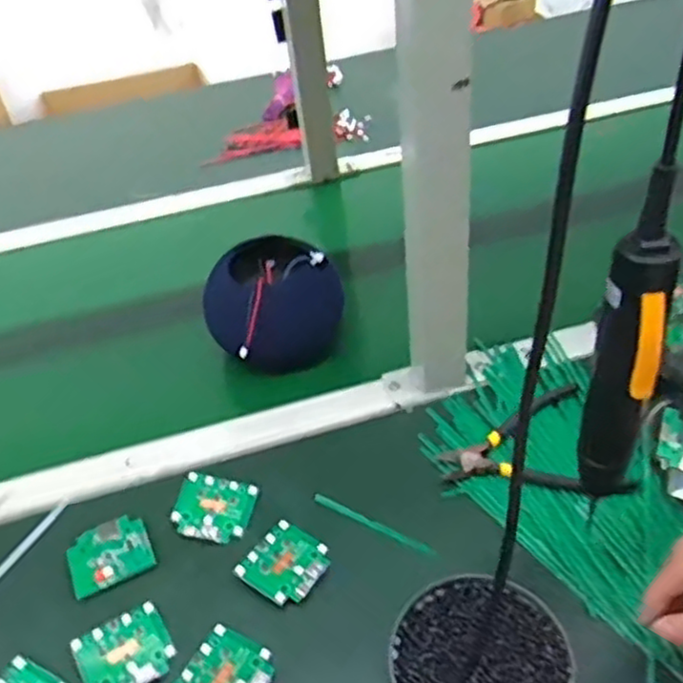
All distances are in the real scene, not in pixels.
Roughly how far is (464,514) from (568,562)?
8.4cm

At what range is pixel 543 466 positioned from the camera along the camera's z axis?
0.58m

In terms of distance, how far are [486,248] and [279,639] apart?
512mm

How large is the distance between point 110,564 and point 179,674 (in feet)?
0.37

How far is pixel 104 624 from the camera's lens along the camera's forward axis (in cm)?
51.8

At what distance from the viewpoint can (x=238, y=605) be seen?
1.714ft

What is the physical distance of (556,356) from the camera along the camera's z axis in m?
0.70

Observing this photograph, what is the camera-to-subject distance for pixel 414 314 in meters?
0.66

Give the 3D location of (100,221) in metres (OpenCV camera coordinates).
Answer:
(-0.349, -0.174, 1.046)

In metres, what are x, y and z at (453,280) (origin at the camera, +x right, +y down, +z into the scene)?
(0.098, -0.053, 0.627)

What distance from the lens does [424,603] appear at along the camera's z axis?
0.50m

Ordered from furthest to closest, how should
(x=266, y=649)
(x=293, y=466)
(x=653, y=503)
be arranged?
(x=293, y=466) > (x=653, y=503) > (x=266, y=649)

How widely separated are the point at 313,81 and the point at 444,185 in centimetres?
43.8

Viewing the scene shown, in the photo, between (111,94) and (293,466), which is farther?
(111,94)

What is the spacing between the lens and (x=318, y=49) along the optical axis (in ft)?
2.97

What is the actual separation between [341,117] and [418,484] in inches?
29.12

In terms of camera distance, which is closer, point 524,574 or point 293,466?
point 524,574

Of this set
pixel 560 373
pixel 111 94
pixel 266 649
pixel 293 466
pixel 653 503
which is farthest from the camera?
pixel 111 94

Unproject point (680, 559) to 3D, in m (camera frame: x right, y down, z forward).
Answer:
(0.190, 0.122, 0.402)

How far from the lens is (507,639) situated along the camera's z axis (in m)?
0.47

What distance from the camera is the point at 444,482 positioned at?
1.948ft

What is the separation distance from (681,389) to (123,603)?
0.47m

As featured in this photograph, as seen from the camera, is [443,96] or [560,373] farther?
[560,373]
